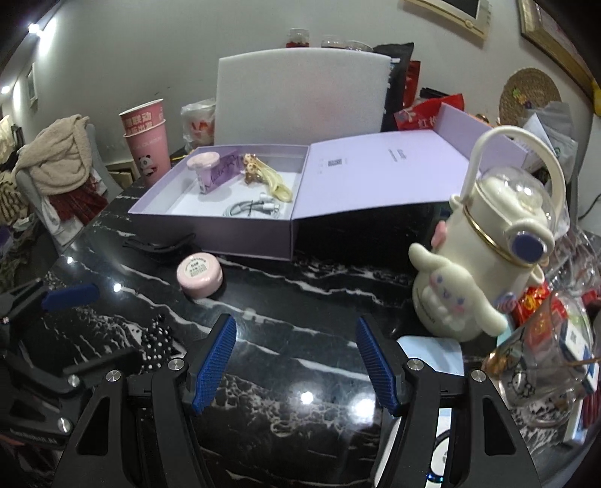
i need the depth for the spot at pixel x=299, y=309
8.6 inches.
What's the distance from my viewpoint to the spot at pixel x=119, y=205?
14.2 inches from the camera.
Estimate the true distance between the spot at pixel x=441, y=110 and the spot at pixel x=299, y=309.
approx 14.7 inches
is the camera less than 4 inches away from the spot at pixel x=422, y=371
yes
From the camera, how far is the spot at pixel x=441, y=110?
Looks like 10.5 inches.
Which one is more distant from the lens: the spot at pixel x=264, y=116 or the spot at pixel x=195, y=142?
Farther: the spot at pixel x=195, y=142
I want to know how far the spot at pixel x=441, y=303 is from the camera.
About 5.6 inches from the camera.
